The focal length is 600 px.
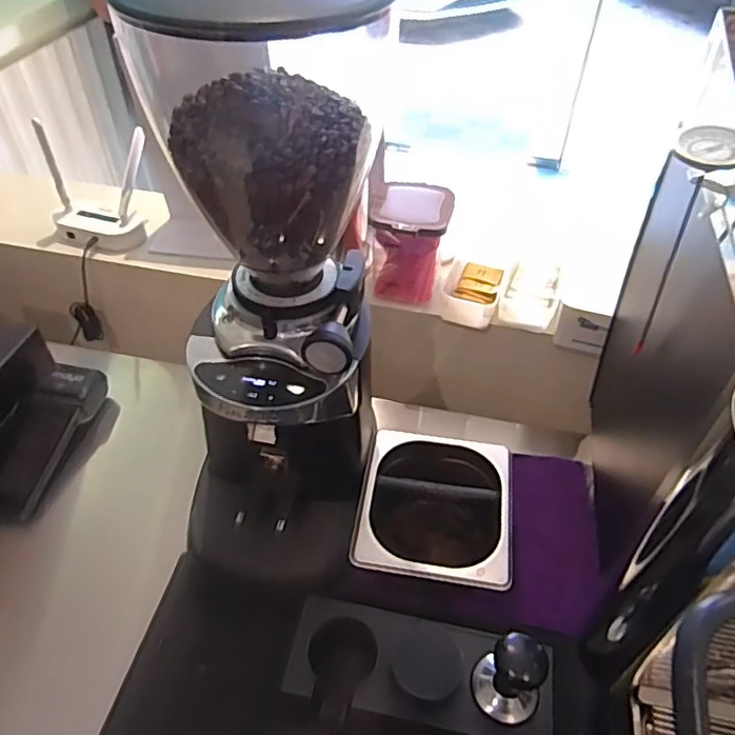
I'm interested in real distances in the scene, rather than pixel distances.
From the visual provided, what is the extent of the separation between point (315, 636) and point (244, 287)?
1.103 feet

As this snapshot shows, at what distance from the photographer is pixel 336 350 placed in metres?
0.516

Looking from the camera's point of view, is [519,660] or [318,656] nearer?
[519,660]

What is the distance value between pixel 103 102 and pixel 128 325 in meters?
0.825

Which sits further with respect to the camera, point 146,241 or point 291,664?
point 146,241

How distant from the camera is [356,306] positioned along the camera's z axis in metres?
0.571

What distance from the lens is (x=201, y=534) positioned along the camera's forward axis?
68.6cm

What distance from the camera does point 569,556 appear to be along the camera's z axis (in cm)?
72.0

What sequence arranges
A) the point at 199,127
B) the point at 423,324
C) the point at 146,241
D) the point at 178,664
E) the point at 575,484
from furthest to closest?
the point at 146,241 → the point at 423,324 → the point at 575,484 → the point at 178,664 → the point at 199,127

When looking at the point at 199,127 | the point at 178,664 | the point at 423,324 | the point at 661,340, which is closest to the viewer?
the point at 199,127

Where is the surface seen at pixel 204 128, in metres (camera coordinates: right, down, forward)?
(-0.127, -0.186, 0.473)

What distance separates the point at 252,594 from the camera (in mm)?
644

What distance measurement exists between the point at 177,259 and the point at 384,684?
0.730 m

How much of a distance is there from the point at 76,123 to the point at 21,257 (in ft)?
1.952

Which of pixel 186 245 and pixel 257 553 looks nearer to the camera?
pixel 257 553

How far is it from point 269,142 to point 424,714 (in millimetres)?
499

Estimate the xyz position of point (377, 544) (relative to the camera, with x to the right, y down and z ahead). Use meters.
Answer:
(0.010, 0.181, 0.616)

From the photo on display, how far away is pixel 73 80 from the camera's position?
1469mm

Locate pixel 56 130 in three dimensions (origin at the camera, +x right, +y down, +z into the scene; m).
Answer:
(-0.725, -0.553, 1.410)

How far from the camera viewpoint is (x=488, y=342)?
886mm

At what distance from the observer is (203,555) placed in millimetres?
668

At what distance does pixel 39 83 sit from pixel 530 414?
1286mm

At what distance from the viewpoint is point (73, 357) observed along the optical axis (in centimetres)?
158.4
